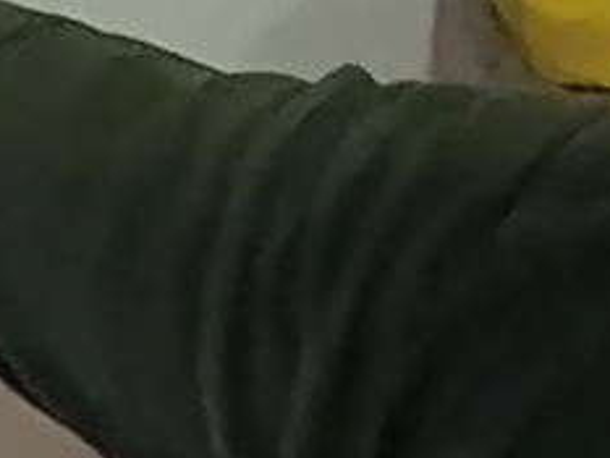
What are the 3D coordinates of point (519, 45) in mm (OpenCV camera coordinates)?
(131, -112, 967)

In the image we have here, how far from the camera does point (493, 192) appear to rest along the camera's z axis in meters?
0.276

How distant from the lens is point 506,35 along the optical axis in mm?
975

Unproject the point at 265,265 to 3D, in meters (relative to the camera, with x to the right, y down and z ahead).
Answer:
(-0.007, 0.007, 0.292)

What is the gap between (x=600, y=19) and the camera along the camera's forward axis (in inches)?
35.91

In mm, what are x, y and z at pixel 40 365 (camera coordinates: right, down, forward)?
(-55, 28, 325)

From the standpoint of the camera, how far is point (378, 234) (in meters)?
0.284

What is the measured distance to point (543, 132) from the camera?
0.930 ft

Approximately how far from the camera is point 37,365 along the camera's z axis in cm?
32.5

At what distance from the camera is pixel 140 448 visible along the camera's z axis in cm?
33.2

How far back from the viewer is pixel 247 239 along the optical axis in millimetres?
291

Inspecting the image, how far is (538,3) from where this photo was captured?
3.089 ft
